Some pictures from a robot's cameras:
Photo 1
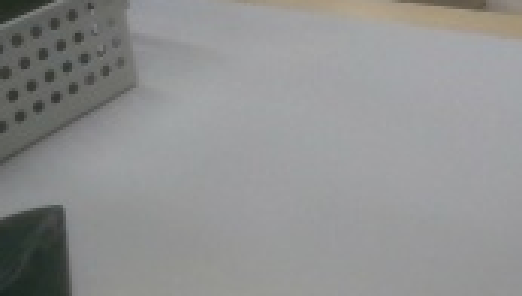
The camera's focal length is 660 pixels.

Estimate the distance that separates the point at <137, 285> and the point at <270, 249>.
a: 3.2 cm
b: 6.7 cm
b
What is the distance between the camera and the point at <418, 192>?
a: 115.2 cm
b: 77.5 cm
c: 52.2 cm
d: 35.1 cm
d
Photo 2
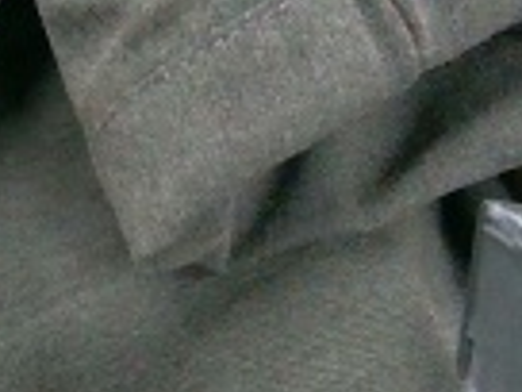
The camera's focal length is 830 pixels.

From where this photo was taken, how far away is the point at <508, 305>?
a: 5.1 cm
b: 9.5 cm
b
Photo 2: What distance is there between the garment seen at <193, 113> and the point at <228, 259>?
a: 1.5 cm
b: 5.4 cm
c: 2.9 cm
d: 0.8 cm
c
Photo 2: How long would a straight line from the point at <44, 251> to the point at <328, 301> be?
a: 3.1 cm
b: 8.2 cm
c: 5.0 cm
c
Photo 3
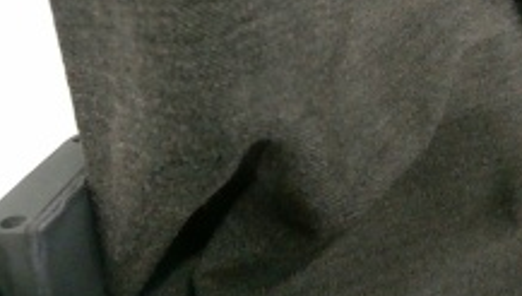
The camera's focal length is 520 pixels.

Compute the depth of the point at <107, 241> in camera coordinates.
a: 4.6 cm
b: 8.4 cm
b
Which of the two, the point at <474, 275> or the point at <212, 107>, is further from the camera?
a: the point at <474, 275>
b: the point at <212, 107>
a
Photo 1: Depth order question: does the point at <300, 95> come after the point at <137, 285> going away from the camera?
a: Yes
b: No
a
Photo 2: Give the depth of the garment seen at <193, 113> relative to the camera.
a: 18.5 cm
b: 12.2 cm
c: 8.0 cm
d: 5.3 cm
b
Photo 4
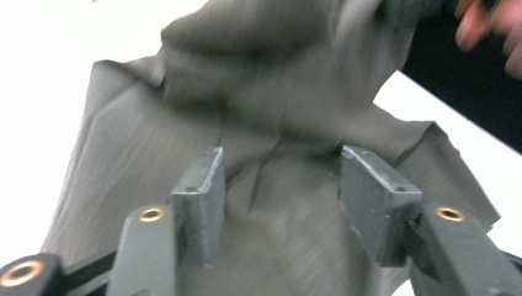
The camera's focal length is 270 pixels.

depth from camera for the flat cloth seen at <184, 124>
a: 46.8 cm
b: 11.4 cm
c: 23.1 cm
c
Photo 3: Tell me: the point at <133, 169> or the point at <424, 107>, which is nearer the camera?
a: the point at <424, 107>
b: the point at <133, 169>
b
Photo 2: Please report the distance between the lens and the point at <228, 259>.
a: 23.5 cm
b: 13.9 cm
b
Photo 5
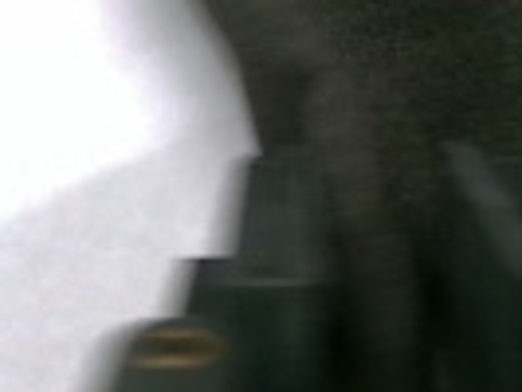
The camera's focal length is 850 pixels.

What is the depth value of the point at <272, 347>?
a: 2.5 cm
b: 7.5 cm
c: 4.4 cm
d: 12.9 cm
b
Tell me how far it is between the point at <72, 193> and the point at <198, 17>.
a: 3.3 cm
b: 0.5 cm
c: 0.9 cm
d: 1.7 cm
a
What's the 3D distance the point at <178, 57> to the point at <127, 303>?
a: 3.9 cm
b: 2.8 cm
a
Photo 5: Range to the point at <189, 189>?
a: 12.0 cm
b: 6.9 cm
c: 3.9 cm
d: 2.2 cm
a
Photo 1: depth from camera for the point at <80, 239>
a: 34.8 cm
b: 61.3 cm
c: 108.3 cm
a
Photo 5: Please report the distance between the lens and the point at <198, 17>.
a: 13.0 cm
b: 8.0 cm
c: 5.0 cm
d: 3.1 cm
a
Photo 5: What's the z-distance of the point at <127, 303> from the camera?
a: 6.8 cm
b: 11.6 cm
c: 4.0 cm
b
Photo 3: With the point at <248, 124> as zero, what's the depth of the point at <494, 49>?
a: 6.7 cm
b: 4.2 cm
b
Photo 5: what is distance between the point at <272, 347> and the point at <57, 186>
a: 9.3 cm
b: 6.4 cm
b
